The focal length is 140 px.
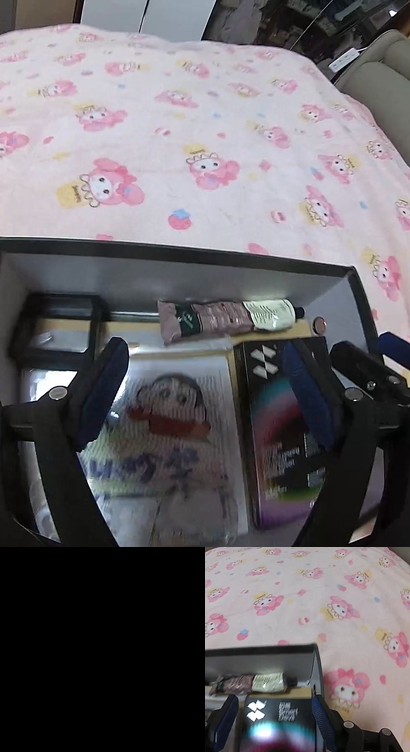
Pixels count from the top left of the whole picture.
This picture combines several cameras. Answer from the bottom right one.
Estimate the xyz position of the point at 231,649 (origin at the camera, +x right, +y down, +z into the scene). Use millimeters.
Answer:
(-93, -1, 156)

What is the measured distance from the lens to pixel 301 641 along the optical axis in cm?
27.4

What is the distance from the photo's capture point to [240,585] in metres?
0.389

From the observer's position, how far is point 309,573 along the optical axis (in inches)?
16.46

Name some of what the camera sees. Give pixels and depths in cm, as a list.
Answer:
- dark carton (279, 743): 14.9 cm

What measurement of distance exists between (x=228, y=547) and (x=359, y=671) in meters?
1.031

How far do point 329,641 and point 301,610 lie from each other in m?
0.104

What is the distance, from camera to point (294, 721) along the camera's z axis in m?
0.168

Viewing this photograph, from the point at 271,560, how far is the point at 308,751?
0.636 metres

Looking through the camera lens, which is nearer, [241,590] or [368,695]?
[368,695]

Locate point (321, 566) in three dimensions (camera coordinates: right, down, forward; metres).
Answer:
(0.068, -0.296, 0.444)

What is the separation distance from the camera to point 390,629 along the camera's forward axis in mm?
284

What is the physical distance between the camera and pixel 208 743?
0.049 m

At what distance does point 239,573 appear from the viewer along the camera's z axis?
0.435m

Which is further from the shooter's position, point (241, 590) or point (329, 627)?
point (241, 590)

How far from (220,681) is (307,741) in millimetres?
170

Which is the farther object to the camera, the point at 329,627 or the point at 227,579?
the point at 227,579

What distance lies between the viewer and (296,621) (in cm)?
30.3
